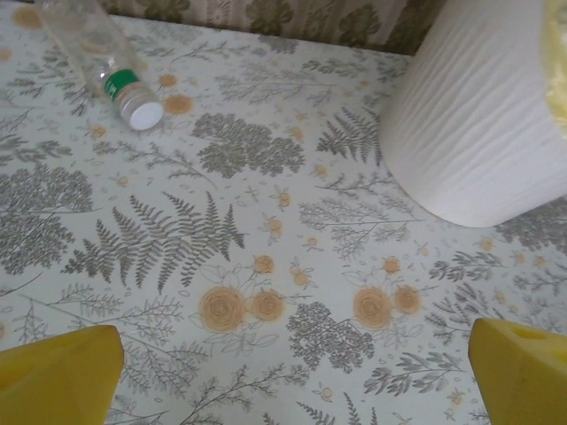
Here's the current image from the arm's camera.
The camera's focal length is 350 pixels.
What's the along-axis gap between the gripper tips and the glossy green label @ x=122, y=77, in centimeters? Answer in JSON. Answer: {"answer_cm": 29.4}
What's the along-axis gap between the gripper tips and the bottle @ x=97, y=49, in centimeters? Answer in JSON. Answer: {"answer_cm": 31.3}
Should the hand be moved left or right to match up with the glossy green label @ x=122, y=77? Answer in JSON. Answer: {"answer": "left"}
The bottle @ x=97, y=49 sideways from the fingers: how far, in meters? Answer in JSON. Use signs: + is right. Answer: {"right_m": -0.194}
